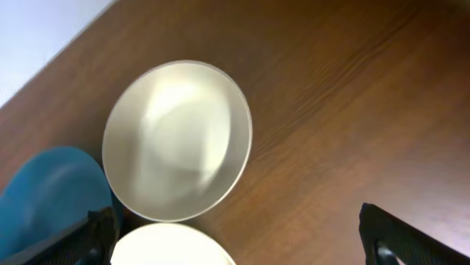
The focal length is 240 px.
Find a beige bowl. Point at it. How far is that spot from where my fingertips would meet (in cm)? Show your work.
Where the fingertips would meet: at (232, 219), depth ≈ 9.5 cm
Beige bowl: at (176, 140), depth ≈ 34.0 cm
Ahead = object depth - fingertip depth = 34.0 - 9.5 = 24.5 cm
Right of the fingertips ≈ -8.0 cm
Down from the fingertips ≈ -2.3 cm
Straight-line distance = sqrt(ahead^2 + right^2 + down^2) = sqrt(24.5^2 + (-8.0)^2 + (-2.3)^2) = 25.9 cm
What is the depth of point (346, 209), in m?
0.266
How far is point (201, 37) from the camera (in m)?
0.371
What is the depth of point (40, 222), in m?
0.363
